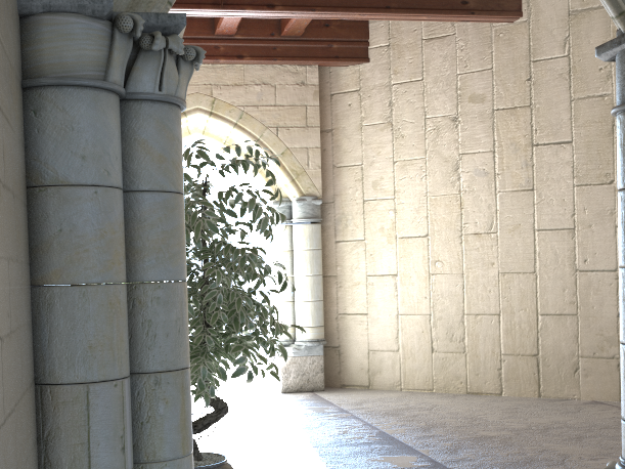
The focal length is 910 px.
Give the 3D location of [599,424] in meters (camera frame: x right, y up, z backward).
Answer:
(1.92, -1.27, -6.06)

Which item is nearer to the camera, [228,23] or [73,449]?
[73,449]

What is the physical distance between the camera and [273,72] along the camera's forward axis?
8.22 m

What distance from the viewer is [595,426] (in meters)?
5.99

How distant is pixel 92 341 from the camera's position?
6.91 ft

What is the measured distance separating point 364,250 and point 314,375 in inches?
48.0

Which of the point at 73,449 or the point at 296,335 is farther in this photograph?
the point at 296,335

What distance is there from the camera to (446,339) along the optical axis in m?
7.82

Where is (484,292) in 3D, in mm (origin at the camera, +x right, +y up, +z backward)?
(1440, -489, -7655)

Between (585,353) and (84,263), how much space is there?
19.1ft

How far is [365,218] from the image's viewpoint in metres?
8.27

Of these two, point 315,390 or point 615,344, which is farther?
point 315,390

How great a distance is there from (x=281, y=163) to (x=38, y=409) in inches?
244

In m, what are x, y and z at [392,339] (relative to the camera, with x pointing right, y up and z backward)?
(0.71, -0.94, -8.09)

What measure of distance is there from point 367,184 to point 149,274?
6056 mm

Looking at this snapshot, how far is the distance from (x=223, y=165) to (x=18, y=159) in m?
1.67

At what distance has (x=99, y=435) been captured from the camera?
210 cm

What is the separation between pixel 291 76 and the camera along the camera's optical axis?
825cm

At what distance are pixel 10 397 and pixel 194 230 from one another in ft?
6.06

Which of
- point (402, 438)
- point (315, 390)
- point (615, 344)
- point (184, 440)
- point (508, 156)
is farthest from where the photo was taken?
point (315, 390)

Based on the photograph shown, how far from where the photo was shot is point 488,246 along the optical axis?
25.1ft

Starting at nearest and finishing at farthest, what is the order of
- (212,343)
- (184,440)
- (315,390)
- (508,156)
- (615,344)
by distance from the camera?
(184,440), (212,343), (615,344), (508,156), (315,390)

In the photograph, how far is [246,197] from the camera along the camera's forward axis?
10004mm
